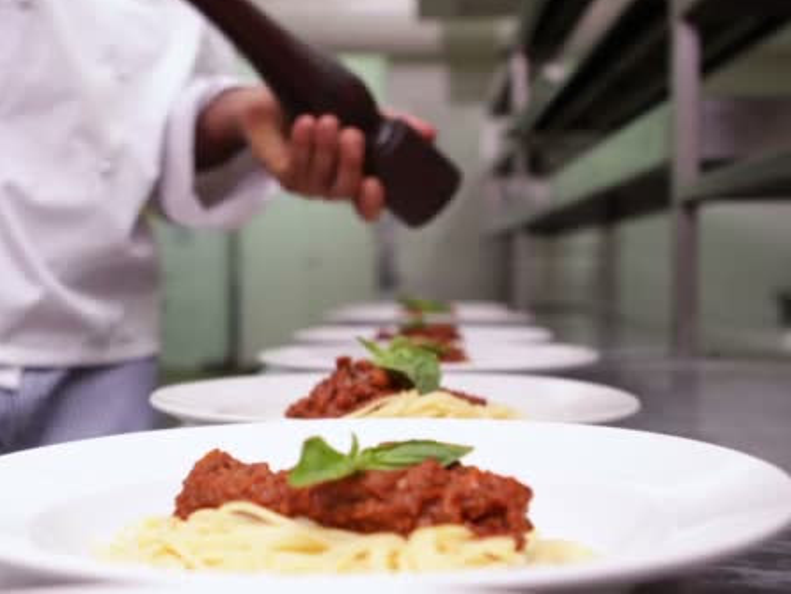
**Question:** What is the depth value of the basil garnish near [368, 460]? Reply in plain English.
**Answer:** 562 millimetres from the camera.

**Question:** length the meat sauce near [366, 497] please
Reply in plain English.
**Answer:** close to 121 millimetres

